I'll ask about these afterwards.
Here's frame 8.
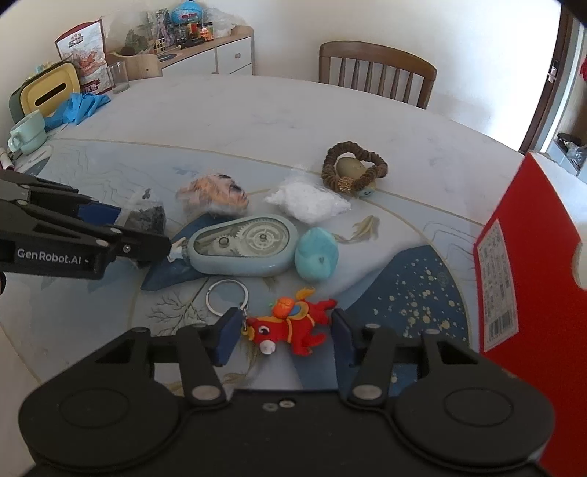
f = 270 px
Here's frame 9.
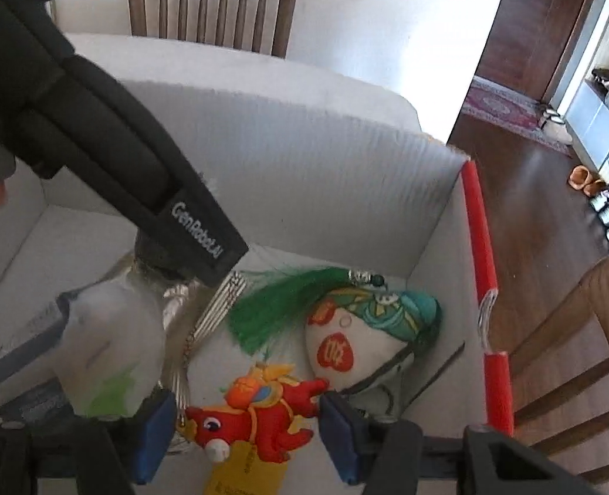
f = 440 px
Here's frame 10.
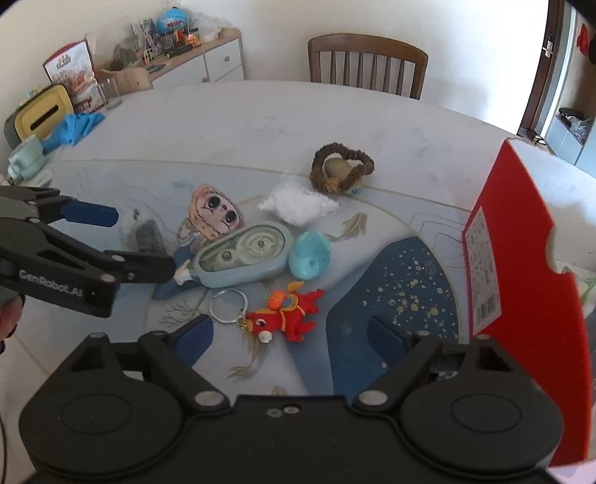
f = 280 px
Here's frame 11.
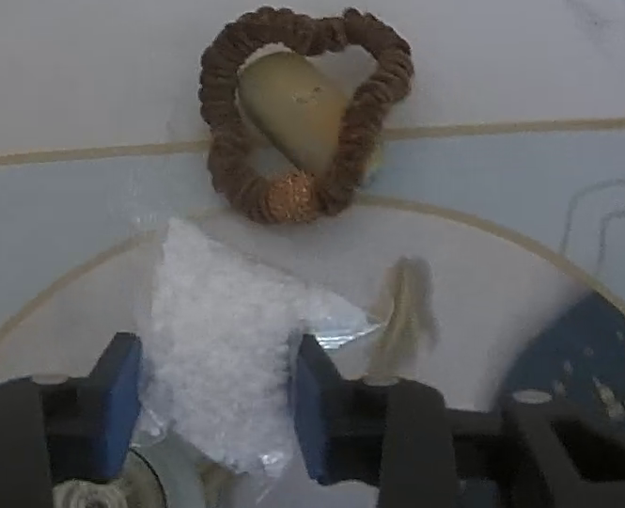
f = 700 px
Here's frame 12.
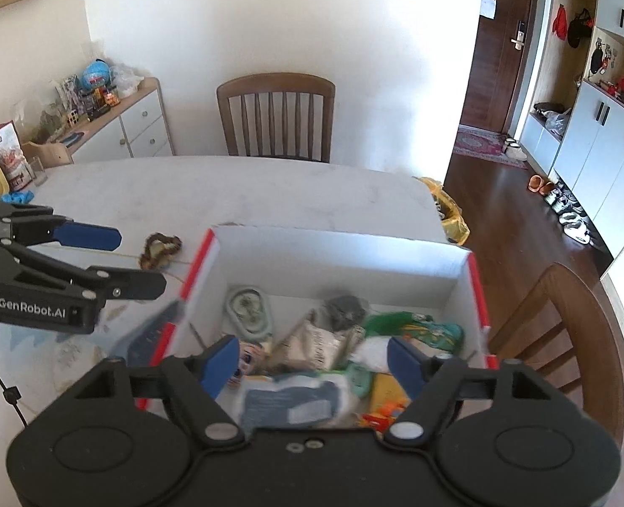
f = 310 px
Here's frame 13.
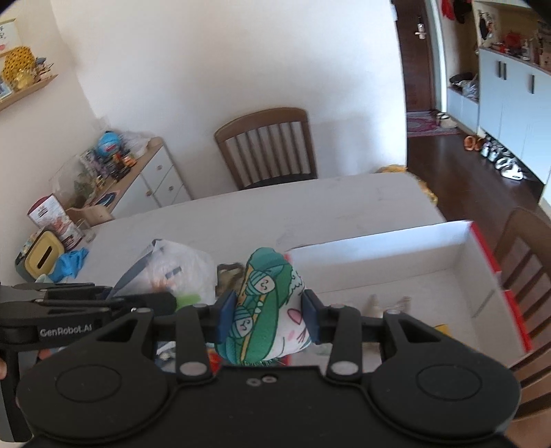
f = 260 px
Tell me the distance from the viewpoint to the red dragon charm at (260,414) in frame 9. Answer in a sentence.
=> The depth is 5.1 inches.
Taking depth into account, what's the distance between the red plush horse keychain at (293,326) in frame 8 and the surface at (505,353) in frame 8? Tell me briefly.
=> Roughly 5.4 inches.
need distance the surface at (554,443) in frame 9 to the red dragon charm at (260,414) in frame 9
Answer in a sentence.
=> The distance is about 17.2 inches.
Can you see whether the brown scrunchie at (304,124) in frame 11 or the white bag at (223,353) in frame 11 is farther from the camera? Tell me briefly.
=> Farther: the brown scrunchie
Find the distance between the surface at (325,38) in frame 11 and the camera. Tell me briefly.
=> Somewhere near 8.0 inches.
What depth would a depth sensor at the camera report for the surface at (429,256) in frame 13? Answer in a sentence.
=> It's about 13.3 inches away.
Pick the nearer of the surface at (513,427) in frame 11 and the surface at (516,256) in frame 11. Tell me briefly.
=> The surface at (513,427) in frame 11.
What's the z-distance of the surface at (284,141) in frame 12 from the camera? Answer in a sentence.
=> It's about 49.1 inches away.
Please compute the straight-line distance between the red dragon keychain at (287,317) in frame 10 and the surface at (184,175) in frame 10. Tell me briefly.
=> About 8.8 inches, straight-line.
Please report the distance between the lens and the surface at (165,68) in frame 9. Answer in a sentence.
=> It's about 18.3 inches away.
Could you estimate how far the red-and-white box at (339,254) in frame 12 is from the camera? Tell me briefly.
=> 13.2 inches from the camera.
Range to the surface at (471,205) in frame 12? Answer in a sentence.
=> I'd estimate 70.6 inches.
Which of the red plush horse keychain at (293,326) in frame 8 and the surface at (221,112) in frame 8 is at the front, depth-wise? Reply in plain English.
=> The red plush horse keychain at (293,326) in frame 8, by the look of it.
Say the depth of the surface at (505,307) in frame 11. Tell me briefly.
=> Around 7.6 inches.
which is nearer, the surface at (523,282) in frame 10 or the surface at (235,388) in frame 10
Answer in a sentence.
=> The surface at (523,282) in frame 10 is closest.
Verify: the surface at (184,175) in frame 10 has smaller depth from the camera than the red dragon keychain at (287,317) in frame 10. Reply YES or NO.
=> NO
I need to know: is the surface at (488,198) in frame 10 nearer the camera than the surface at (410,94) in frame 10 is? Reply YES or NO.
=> YES
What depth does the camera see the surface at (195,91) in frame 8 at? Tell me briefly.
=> Roughly 17.5 inches.
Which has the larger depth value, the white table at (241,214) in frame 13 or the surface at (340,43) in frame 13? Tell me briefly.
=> Probably the surface at (340,43) in frame 13.
